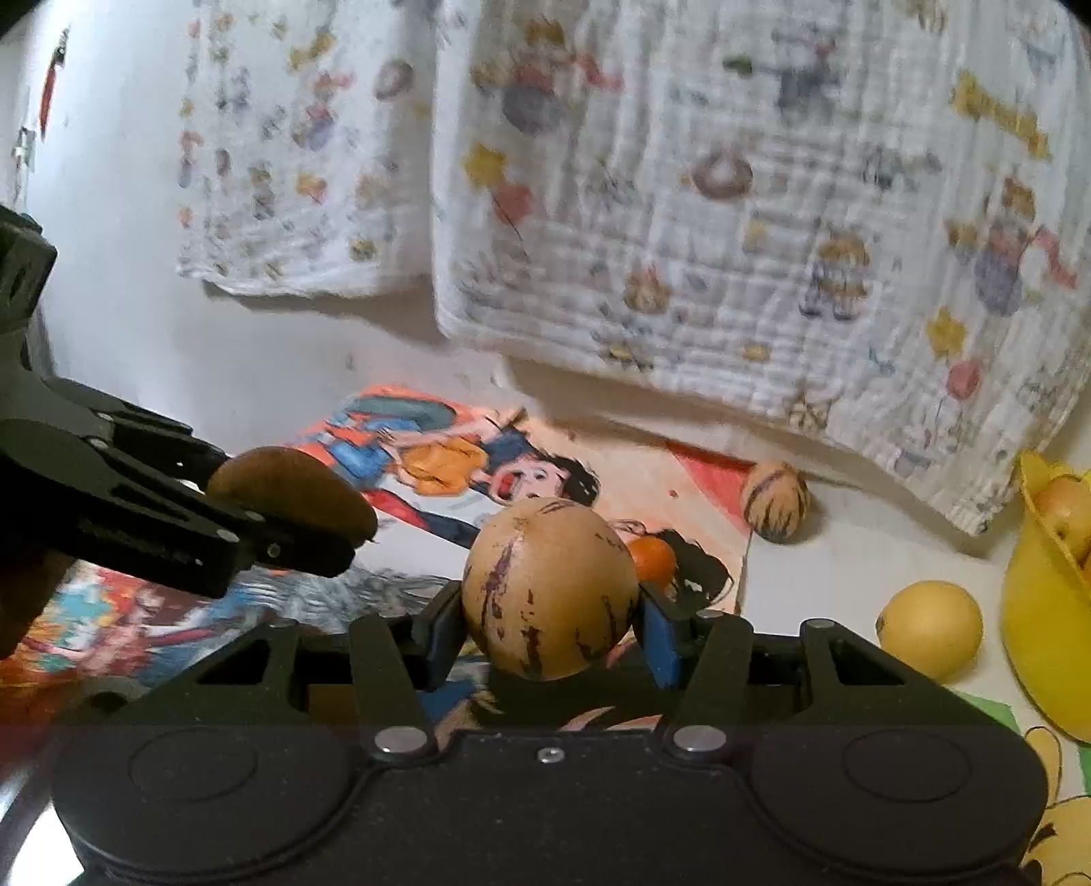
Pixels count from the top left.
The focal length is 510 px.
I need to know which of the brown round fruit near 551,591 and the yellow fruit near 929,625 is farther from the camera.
The yellow fruit is deeper.
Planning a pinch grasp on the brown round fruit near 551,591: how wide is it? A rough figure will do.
About 44 millimeters across.
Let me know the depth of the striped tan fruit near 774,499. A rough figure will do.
Roughly 308 millimeters.
